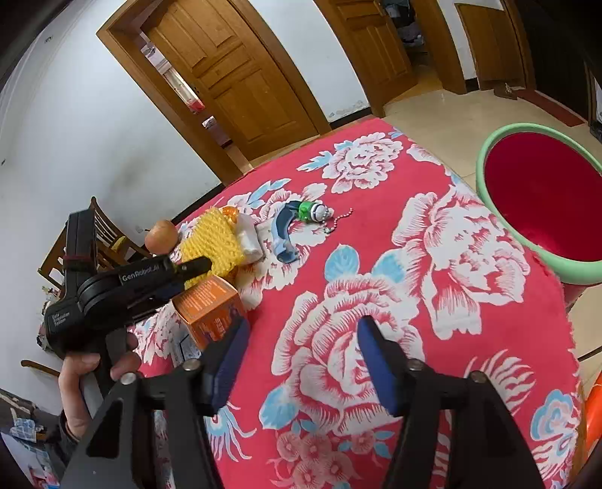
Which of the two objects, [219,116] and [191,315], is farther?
[219,116]

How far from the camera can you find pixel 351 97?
1344mm

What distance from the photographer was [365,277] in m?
0.173

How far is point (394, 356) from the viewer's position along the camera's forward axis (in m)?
0.079

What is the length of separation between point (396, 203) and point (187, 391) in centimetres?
21.2

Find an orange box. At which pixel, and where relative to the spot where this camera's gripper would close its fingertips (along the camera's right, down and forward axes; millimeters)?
[211,307], offset (-69, -2, 33)

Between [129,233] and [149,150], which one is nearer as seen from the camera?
[149,150]

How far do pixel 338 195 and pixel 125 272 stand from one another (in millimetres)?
219

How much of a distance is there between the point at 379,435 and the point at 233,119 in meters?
2.240

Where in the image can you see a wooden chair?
(101,240)

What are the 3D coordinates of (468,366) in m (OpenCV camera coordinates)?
(0.099, 0.062, 0.100)

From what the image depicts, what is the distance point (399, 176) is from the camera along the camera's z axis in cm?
22.0

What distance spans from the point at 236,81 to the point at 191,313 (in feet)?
6.591

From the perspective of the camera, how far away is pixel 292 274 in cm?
21.2

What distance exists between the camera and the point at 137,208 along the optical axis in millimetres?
1789

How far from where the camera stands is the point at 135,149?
1.365 metres

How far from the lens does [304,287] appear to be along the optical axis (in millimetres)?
197

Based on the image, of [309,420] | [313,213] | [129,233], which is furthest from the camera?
[129,233]

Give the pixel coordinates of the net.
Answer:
[212, 240]

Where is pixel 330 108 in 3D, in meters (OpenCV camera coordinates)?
(0.211, -1.117, 1.415)

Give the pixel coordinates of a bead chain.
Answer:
[333,228]
